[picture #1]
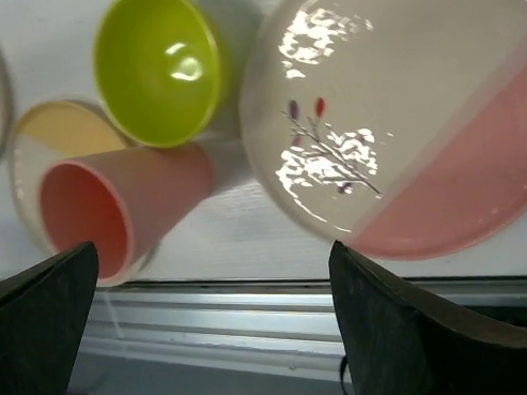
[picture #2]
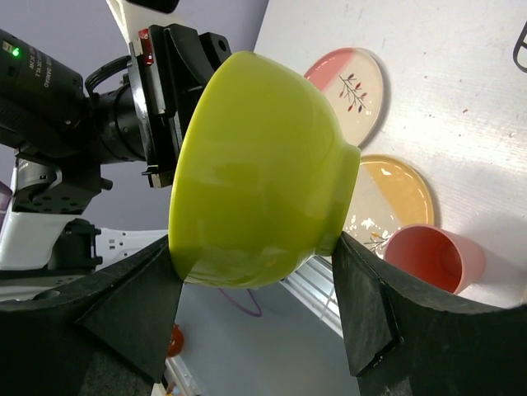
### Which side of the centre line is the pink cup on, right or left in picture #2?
right

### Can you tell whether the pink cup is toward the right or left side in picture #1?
left

